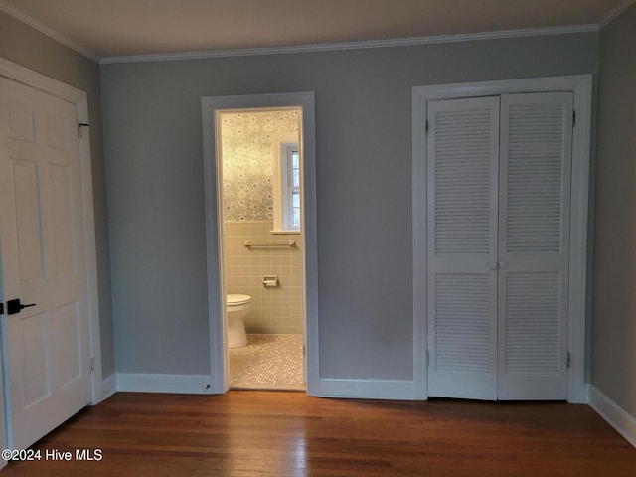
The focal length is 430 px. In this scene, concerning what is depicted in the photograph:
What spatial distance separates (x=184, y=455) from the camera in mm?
2357

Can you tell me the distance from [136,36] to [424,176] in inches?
79.3

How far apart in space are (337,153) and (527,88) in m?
1.26

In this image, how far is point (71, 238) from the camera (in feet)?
9.07

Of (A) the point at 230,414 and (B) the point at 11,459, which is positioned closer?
(B) the point at 11,459

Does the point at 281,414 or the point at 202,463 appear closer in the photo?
the point at 202,463

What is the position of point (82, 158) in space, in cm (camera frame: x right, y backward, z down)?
(-155, -286, -53)

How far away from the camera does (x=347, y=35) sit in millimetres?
2721

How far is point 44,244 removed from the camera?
252cm

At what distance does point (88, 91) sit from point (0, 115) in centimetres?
82

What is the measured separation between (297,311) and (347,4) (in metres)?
3.06

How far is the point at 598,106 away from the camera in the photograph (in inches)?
106

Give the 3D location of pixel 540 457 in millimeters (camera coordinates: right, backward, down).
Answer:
(1168, -2281, 1152)

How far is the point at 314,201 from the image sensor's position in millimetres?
2945

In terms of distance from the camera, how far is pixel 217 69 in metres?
2.99

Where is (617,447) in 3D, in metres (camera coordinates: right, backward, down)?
(1.62, -2.35, 1.13)

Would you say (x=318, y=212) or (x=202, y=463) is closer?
(x=202, y=463)

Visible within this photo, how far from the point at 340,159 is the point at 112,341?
2.12 metres

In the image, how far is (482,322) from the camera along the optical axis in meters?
2.87

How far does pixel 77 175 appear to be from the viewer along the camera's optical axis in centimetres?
281

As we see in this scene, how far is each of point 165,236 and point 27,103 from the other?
1.14 meters
